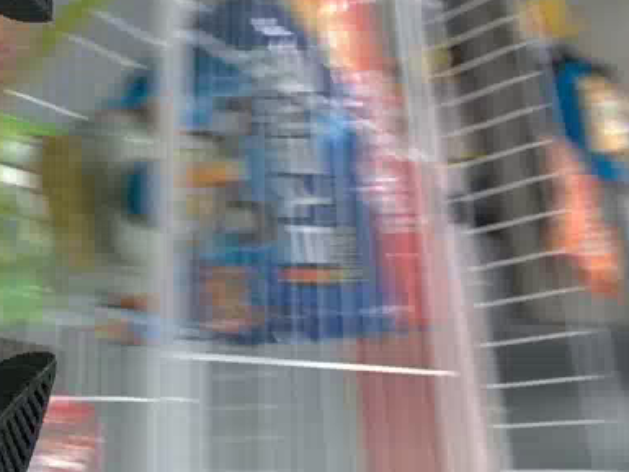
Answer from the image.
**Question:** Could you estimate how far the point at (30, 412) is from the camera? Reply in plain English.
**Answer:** 0.147 m from the camera.

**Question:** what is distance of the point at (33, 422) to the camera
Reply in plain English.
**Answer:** That's 0.149 m.

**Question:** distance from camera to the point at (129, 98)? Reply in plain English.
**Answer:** Close to 0.504 m.

